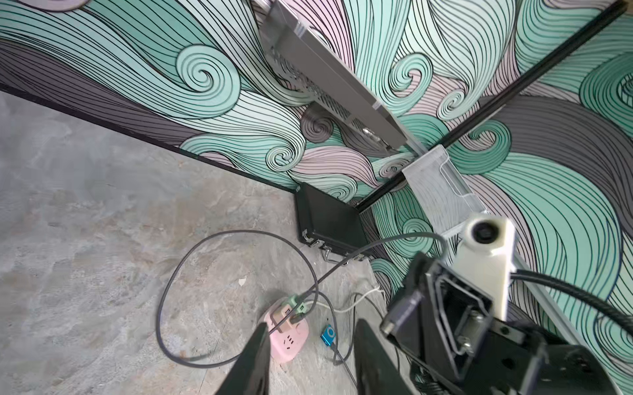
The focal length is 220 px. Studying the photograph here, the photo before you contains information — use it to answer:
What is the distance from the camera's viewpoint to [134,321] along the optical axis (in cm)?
34.3

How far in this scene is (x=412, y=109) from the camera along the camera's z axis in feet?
2.290

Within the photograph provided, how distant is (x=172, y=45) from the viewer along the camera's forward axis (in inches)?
16.99

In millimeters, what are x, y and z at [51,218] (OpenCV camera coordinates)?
(-407, 23, 346)

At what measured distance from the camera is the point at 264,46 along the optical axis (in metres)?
0.393

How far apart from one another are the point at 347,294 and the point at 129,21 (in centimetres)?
77.6

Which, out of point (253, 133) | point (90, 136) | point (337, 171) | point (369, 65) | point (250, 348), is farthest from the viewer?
point (337, 171)

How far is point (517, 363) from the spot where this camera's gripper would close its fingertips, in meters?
0.161

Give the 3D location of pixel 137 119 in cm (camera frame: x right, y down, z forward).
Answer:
(-40.9, -18.1, 52.0)

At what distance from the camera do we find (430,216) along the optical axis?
0.746 metres

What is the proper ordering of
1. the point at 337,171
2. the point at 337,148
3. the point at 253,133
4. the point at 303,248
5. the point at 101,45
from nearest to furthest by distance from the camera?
the point at 101,45, the point at 253,133, the point at 303,248, the point at 337,148, the point at 337,171

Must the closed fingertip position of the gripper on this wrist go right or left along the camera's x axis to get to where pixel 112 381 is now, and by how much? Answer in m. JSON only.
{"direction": "left", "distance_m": 0.267}

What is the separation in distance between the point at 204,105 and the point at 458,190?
772 mm

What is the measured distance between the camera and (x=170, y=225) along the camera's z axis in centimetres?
45.9

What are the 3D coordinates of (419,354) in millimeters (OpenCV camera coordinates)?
(74, 98, 152)

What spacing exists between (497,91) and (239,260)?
36.44 inches

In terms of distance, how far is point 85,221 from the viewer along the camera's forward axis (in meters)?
0.370

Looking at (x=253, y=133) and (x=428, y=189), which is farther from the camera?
(x=428, y=189)

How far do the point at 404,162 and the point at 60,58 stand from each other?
97.3 centimetres

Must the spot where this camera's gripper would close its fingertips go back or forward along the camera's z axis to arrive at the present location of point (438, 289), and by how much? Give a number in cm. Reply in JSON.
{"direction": "forward", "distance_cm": 4.3}

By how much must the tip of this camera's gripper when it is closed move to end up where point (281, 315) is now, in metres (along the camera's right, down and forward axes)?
(-0.060, 0.157, 0.338)

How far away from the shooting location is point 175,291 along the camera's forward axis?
0.402 m

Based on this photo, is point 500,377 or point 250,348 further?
point 500,377

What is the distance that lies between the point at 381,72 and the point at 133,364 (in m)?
0.738

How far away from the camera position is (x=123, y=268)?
370mm

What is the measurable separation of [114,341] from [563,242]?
981 mm

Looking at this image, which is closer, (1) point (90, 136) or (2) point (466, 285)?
(2) point (466, 285)
